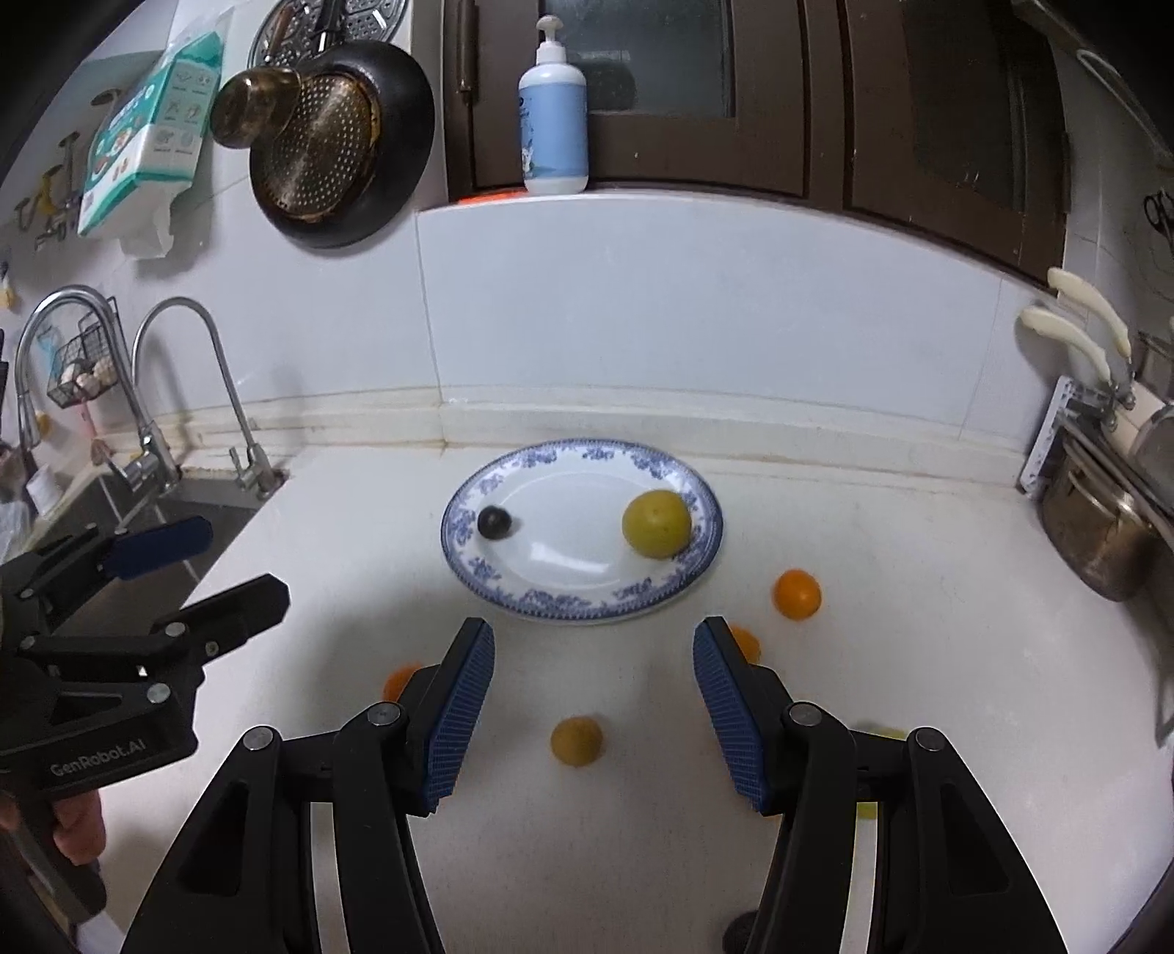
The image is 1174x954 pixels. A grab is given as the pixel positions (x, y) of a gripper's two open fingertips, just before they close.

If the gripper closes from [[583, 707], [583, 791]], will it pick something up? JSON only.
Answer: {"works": true}

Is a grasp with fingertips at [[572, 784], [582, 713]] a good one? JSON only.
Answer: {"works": true}

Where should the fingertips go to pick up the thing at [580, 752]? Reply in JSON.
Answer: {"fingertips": [[532, 752], [621, 742]]}

